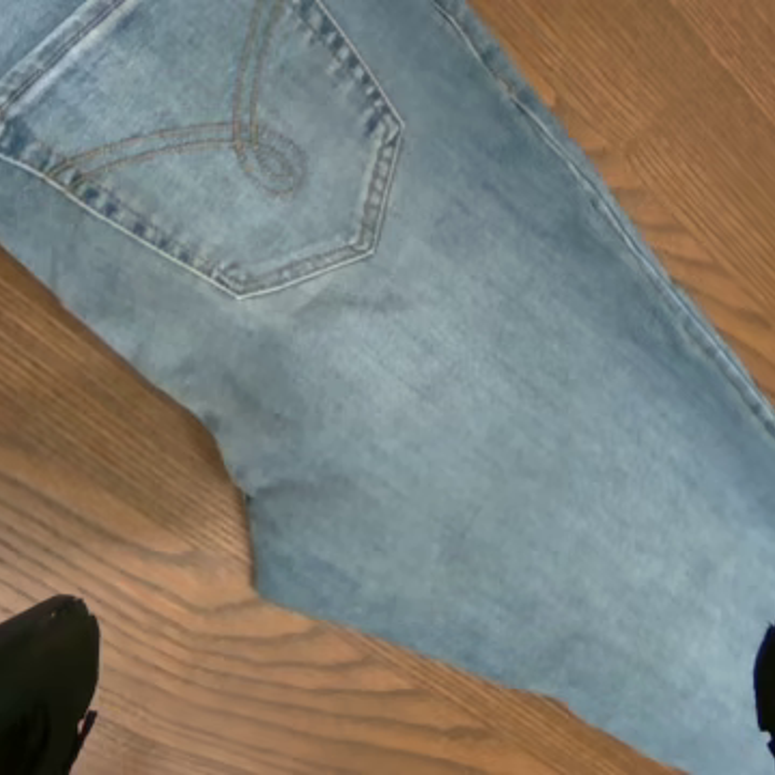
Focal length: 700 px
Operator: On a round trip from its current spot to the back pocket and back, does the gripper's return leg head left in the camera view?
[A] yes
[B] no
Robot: B
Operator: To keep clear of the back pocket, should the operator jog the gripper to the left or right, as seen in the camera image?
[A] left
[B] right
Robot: B
